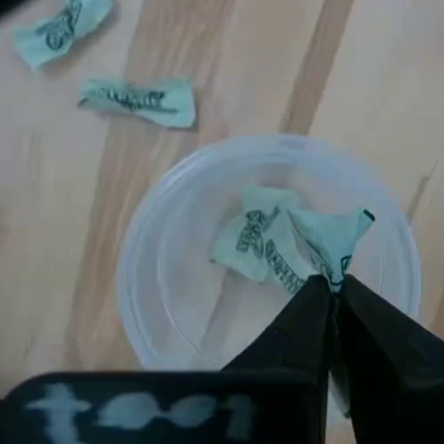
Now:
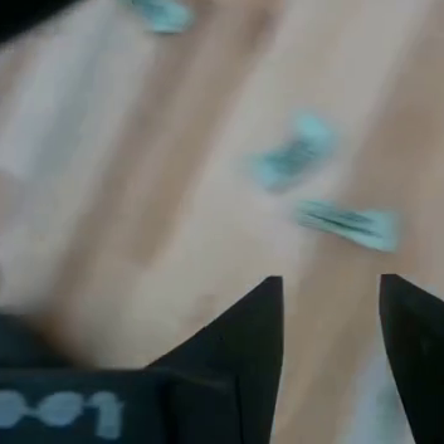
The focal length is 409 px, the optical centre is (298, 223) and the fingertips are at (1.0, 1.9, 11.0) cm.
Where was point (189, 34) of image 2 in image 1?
out of view
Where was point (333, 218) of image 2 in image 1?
[121, 97]
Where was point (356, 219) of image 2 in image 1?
[146, 95]
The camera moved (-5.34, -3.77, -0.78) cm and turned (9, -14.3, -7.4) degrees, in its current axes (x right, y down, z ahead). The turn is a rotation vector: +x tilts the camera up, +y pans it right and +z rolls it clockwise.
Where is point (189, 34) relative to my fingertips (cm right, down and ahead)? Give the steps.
Match in image 1: out of view, so can't triangulate
Depth: about 29.3 cm
Right of the camera: about -7.9 cm
Down from the camera: about -13.7 cm
Offset = (right, down, depth) - fingertips = (-7.9, -13.7, 29.3) - (1.0, 1.9, 11.0) = (-8.9, -15.6, 18.3) cm
If I closed now, would that point be between the fingertips? no
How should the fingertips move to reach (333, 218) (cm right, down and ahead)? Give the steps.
Match in image 1: (121, 97)
Lens distortion: small
With the camera's turn undone = (121, 97) rotated by (-9, 14.3, 7.4) degrees = (248, 157)
Shift in x = 248 - 333 = -85 px
Pixels from centre = 248 - 298 = -50 px
Depth = (focal length * move right - pixels from centre * move ahead) / shift = (409 * (-5.34) - (-50) * (-0.78)) / (-85) = (-2184.06 - 39) / (-85) = -2223.06 / (-85) = 26.2 cm
Right of the camera = (x - centre x) * depth / focal length = (333 - 298) * 26.2 / 409 = 2.2 cm
Down from the camera = (y - centre y) * depth / focal length = (218 - 223) * 26.2 / 409 = -0.3 cm
Offset = (right, down, depth) - fingertips = (2.2, -0.3, 26.2) - (1.0, 1.9, 11.0) = (1.2, -2.2, 15.2) cm
If I closed now, would that point be between the fingertips? no
